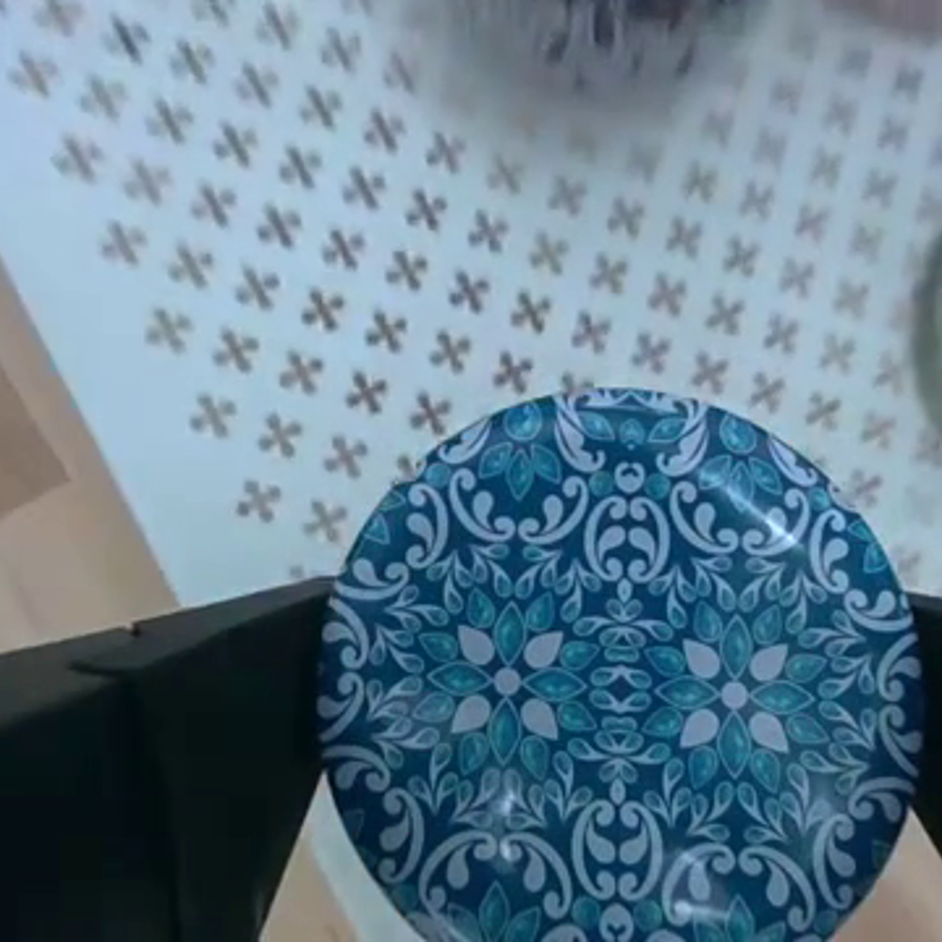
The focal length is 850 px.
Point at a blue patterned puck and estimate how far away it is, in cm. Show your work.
Position in the image: (616, 616)
Edges: (320, 664), (919, 664)
Span in the image = 919 - 320 = 599 px
Actual span ≈ 6.4 cm
Depth = focal length × actual span / span in the image = 850 × 6.4 / 599 = 9.1 cm
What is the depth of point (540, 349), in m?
0.150
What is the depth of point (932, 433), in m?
0.159
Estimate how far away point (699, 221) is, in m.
0.157
